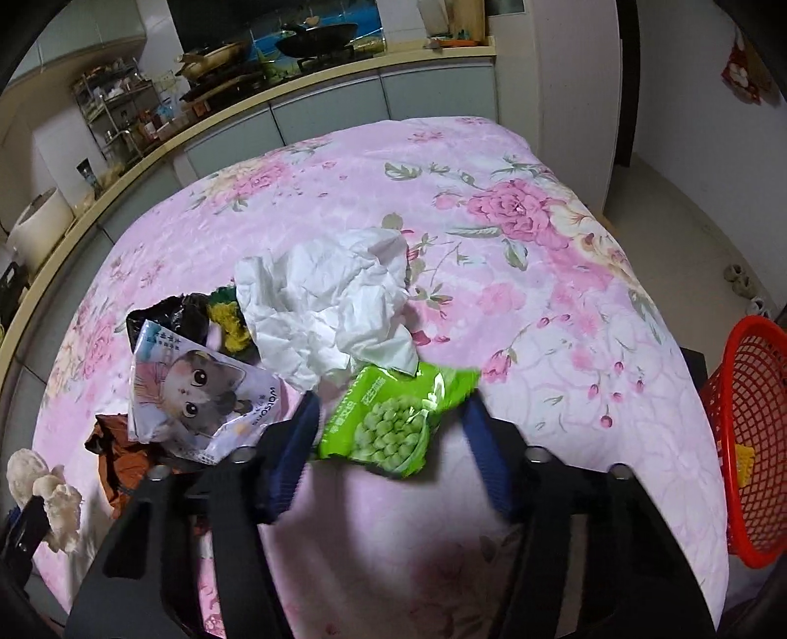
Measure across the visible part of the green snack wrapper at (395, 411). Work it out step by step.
Physical size ≈ 3.4 cm
Edges: (352, 383), (430, 434)
Apparent size = sqrt((430 - 352)^2 + (434 - 383)^2) = 93 px
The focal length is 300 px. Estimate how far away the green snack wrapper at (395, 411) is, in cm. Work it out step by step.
Distance from the camera = focal length * physical size / apparent size = 300 * 3.4 / 93 = 11.0 cm
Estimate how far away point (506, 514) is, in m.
0.061
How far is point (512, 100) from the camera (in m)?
0.702
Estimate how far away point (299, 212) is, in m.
0.242
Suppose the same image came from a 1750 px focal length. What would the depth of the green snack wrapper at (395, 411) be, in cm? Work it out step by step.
Distance from the camera = focal length * physical size / apparent size = 1750 * 3.4 / 93 = 64.0 cm
